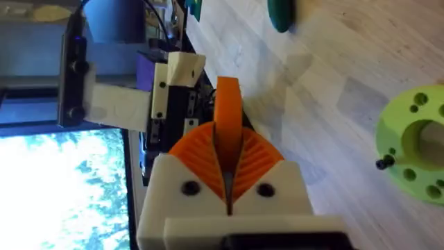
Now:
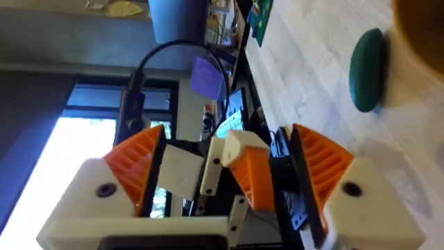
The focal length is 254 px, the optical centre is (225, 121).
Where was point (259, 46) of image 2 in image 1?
[198, 21]
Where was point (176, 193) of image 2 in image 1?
[132, 127]
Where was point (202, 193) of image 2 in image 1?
[153, 117]
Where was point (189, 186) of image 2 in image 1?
[142, 119]
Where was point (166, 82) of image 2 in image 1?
hidden
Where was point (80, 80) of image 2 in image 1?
[8, 94]
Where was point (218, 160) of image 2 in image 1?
[163, 83]
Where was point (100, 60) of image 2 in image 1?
[31, 70]
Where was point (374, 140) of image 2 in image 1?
[294, 54]
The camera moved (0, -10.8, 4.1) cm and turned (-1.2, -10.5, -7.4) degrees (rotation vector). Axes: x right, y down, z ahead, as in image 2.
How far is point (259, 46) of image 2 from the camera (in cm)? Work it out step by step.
In image 1: (198, 21)
Lens distortion: small
With the camera's turn undone = (198, 21) rotated by (1.2, 10.5, 7.4) degrees = (258, 15)
Parallax in y = 15 - 46 = -31 px
Pixels from centre = 15 - 121 = -106 px
Depth = (focal length · move down - pixels from centre · move ahead) / parallax = (254 · (-10.8) - (-106) · 4.1) / (-31) = (-2743.2 - (-434.6)) / (-31) = -2308.6 / (-31) = 74.5 cm
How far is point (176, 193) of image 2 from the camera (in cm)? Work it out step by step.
In image 1: (132, 127)
Lens distortion: small
With the camera's turn undone = (132, 127) rotated by (1.2, 10.5, 7.4) degrees = (182, 113)
Parallax in y = 113 - 193 = -80 px
Pixels from centre = 113 - 121 = -8 px
Depth = (focal length · move down - pixels from centre · move ahead) / parallax = (254 · (-10.8) - (-8) · 4.1) / (-80) = (-2743.2 - (-32.8)) / (-80) = -2710.4 / (-80) = 33.9 cm
